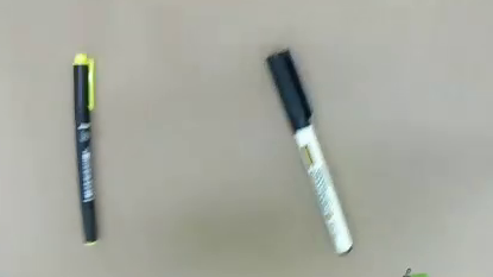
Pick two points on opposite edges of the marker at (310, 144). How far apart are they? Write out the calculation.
Physical size ≈ 13.9 cm
Edge pixels: (277, 52), (348, 250)
Size in pixels = √((348 - 277)² + (250 - 52)²) = 210 px
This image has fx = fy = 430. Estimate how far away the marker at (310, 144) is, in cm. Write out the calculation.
Distance from the camera = focal length × physical size / size in pixels = 430 × 13.9 / 210 = 28.5 cm
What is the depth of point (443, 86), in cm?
26.3
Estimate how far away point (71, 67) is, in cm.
27.9
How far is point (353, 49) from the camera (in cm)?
26.3
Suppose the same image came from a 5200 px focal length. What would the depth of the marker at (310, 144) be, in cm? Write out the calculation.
Distance from the camera = focal length × physical size / size in pixels = 5200 × 13.9 / 210 = 344.2 cm
